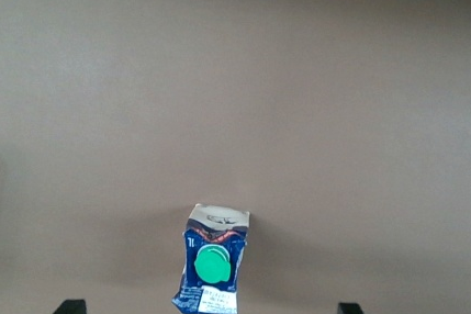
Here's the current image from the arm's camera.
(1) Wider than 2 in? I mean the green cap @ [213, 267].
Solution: No.
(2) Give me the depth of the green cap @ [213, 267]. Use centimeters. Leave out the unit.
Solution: 40
